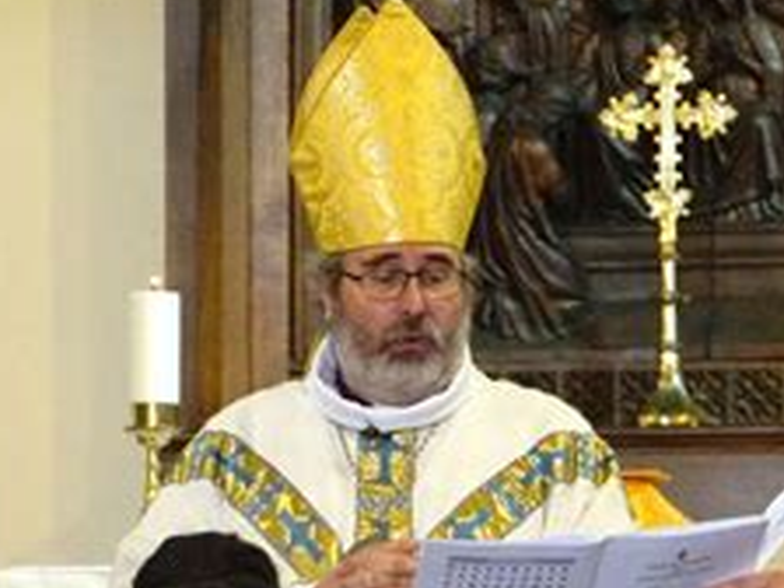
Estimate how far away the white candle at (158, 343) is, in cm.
573.4
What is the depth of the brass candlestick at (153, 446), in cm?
566.4
